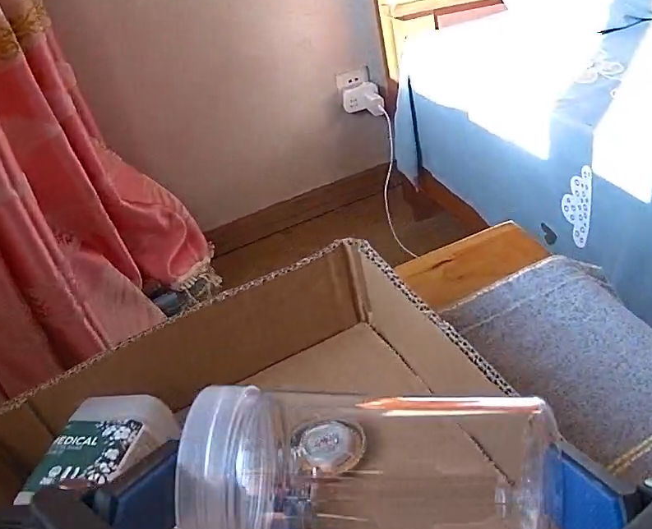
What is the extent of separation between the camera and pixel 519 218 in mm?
1041

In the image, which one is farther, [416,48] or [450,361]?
[416,48]

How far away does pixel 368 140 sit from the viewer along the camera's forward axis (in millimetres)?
1543

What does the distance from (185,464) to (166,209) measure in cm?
110.3

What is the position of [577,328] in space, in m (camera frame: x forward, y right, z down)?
(0.365, 0.159, 0.040)

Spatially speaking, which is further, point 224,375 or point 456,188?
point 456,188

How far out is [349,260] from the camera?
0.363 metres

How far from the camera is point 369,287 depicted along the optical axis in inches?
14.24

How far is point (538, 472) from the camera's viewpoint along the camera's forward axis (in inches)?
4.62

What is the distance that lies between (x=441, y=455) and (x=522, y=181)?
944mm

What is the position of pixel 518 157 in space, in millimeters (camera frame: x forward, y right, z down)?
(985, 320, -183)

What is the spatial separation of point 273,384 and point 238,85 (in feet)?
3.617

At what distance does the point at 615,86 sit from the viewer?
89.1 centimetres

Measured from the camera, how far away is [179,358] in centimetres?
34.3

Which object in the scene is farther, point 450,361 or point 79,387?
point 79,387

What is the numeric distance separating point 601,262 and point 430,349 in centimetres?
65.7

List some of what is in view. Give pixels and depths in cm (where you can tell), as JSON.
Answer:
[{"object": "open cardboard box", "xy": [361, 279], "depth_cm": 36.6}, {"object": "clear plastic jar", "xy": [369, 493]}]

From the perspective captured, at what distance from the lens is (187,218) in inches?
48.64
